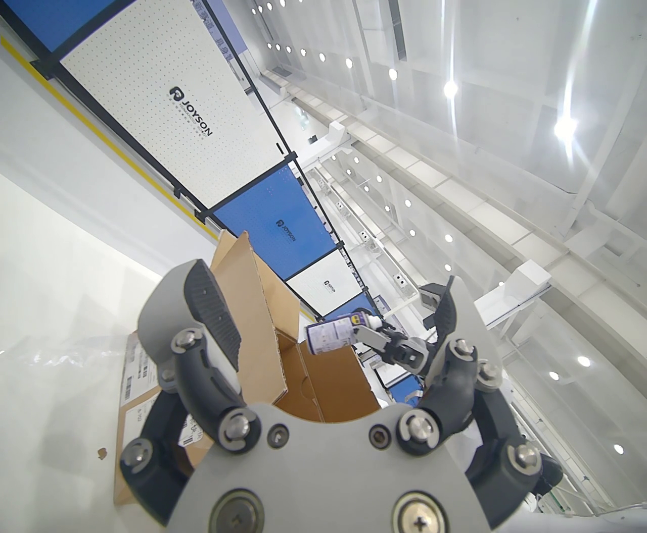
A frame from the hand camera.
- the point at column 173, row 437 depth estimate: 0.070 metres
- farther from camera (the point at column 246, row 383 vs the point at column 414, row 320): the point at column 414, row 320
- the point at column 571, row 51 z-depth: 2.552 metres
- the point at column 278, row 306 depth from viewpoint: 0.569 metres
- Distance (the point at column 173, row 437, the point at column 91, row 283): 0.458 metres
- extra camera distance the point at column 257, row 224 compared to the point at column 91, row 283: 2.393 metres
